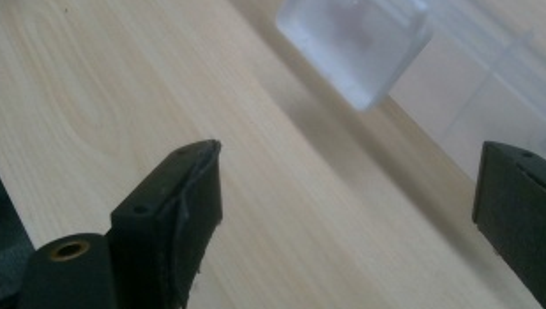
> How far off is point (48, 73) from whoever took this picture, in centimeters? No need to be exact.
It's 26 cm away.
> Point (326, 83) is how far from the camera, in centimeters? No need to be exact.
23 cm from the camera.
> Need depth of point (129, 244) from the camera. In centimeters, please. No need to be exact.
Its depth is about 7 cm.
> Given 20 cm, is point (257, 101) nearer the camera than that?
no
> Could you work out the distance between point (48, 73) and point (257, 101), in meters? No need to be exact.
roughly 0.14 m
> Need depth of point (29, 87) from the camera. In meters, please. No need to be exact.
Close to 0.26 m.
